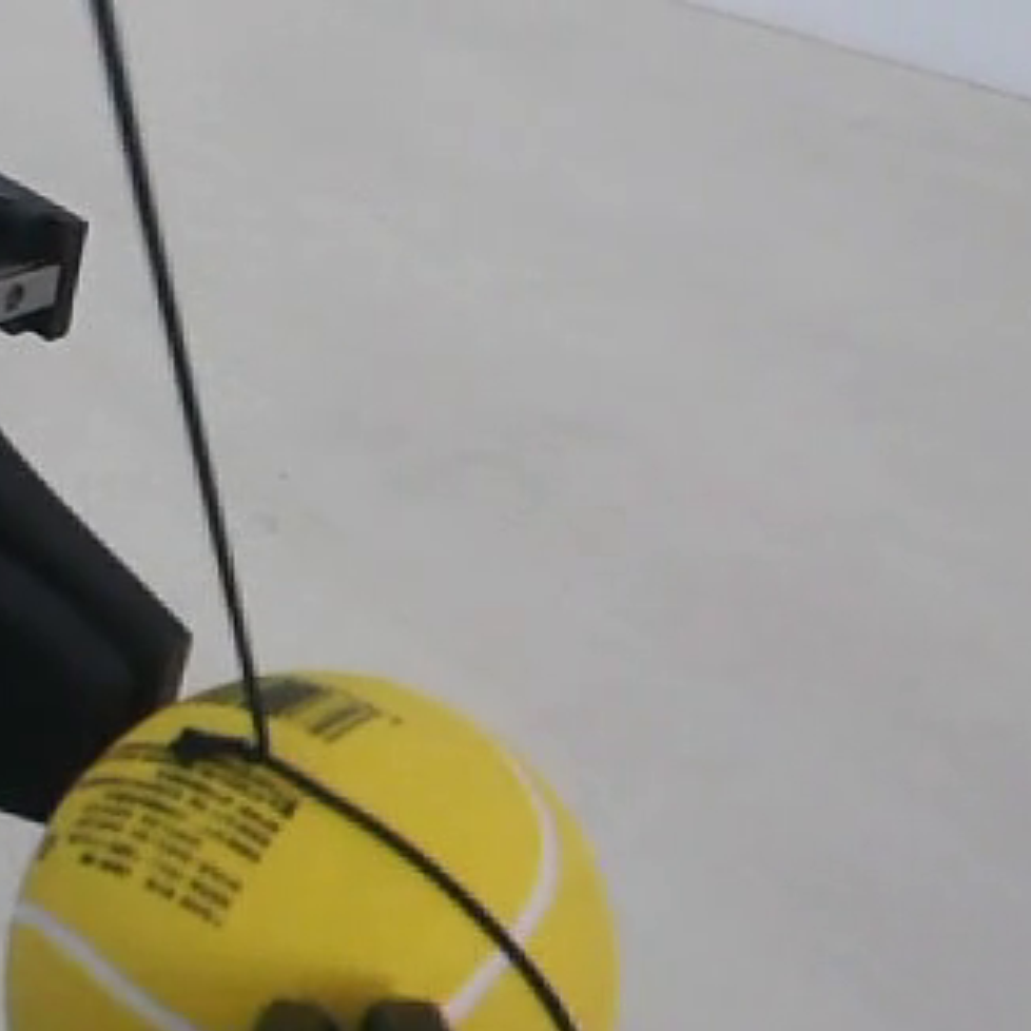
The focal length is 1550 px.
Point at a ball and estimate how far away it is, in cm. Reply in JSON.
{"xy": [311, 868], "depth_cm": 11.9}
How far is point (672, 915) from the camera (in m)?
0.310
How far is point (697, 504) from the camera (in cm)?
41.7
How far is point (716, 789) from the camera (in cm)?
33.6
